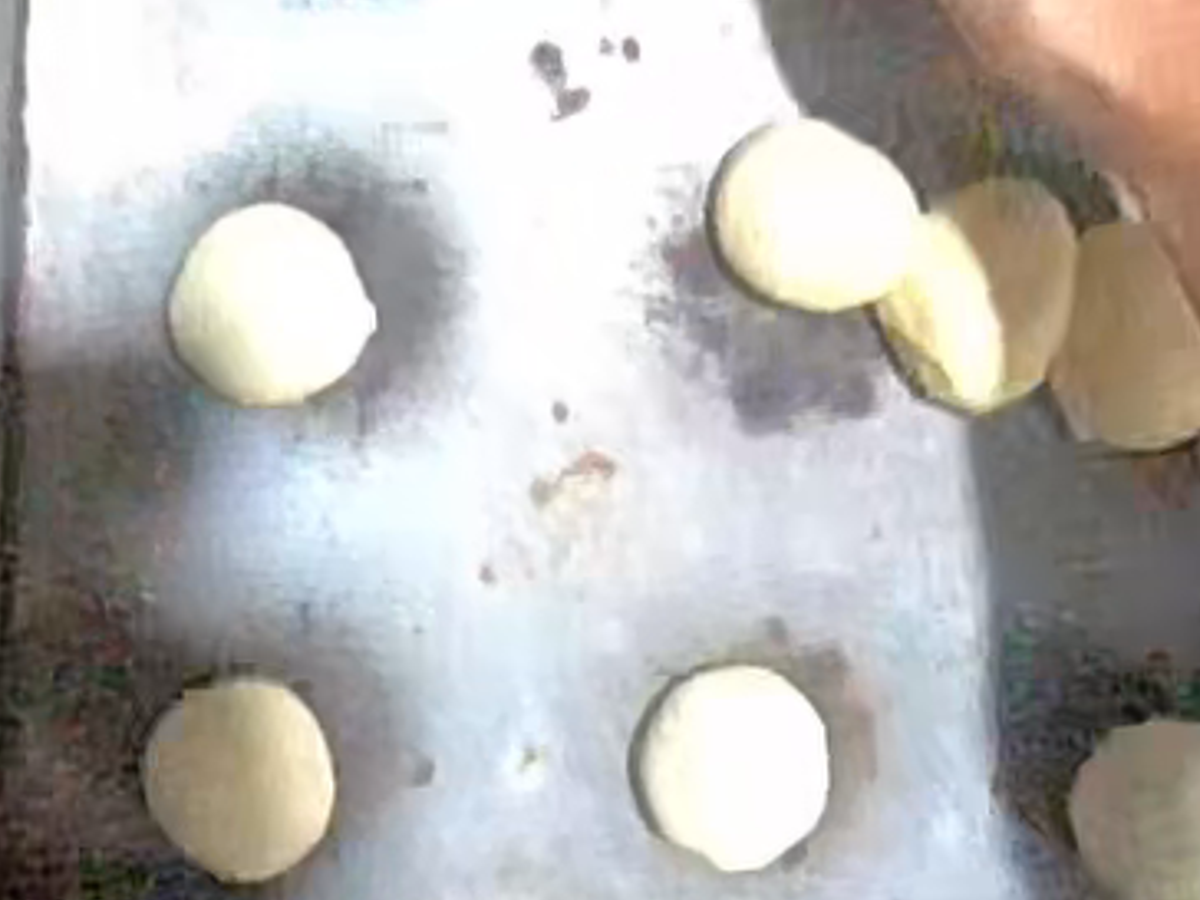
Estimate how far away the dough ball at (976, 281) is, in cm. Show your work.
Edge pixels: (983, 177), (983, 415)
True span ≈ 6.6 cm
Span in pixels = 415 − 177 = 238 px
Focal length ≈ 1950 px
Depth = focal length × true span / span in pixels = 1950 × 6.6 / 238 = 54.1 cm
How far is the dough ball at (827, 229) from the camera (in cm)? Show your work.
Edge pixels: (707, 215), (922, 215)
True span ≈ 6.0 cm
Span in pixels = 922 − 707 = 215 px
Depth = focal length × true span / span in pixels = 1950 × 6.0 / 215 = 54.4 cm
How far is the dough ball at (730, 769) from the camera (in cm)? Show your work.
Edge pixels: (730, 661), (730, 874)
True span ≈ 6.2 cm
Span in pixels = 874 − 661 = 213 px
Depth = focal length × true span / span in pixels = 1950 × 6.2 / 213 = 56.8 cm
